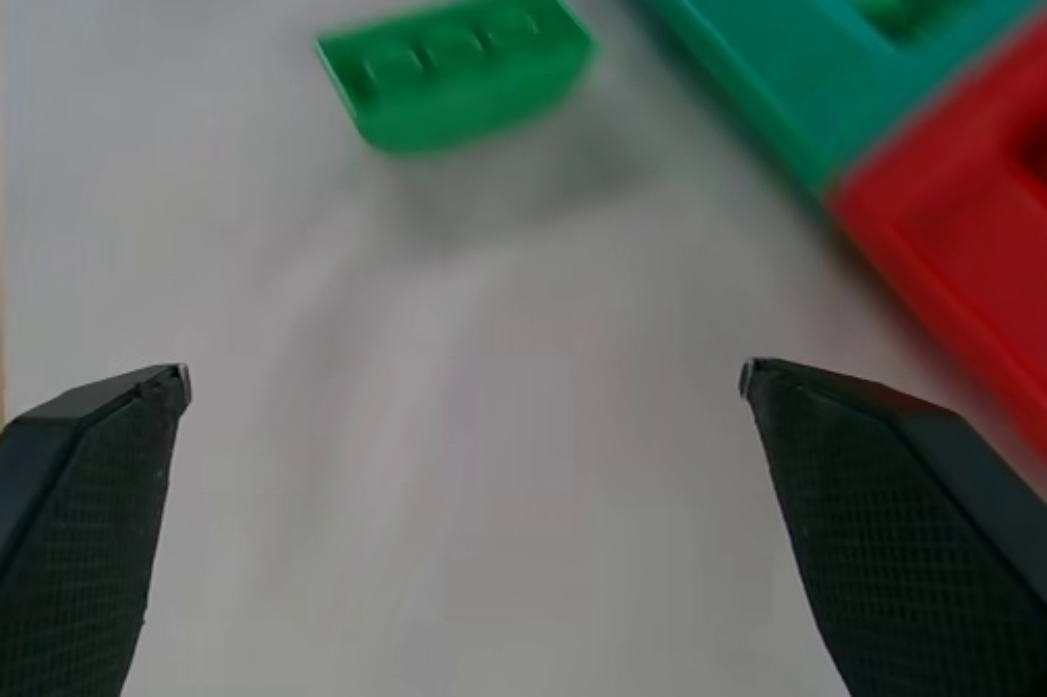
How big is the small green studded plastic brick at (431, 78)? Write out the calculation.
True size ~ 6.0 cm
Edge pixels: (344, 103), (590, 35)
Size in pixels = sqrt((590 - 344)**2 + (103 - 35)**2) = 255 px
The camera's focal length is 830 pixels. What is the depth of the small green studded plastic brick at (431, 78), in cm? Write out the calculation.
Depth = focal length * true size / size in pixels = 830 * 6.0 / 255 = 19.5 cm
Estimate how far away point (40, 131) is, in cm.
21.8
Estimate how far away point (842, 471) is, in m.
0.081
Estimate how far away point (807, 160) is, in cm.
17.4
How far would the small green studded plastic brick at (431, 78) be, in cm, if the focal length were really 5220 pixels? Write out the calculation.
Depth = focal length * true size / size in pixels = 5220 * 6.0 / 255 = 122.8 cm
